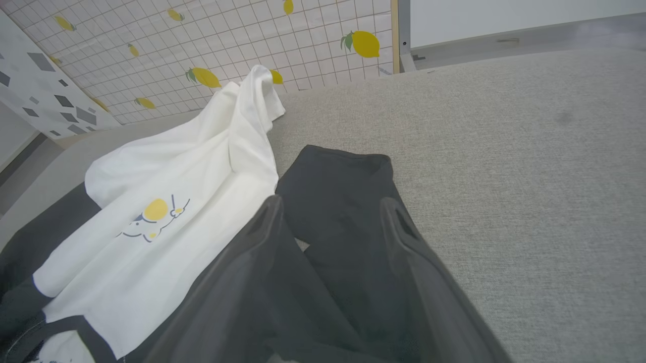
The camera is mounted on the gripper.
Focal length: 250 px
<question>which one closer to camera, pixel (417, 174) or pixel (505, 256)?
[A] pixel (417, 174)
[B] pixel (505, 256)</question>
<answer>B</answer>
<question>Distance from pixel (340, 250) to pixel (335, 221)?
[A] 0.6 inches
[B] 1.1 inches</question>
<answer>B</answer>
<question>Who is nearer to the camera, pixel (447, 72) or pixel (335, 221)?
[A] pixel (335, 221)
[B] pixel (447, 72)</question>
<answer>A</answer>
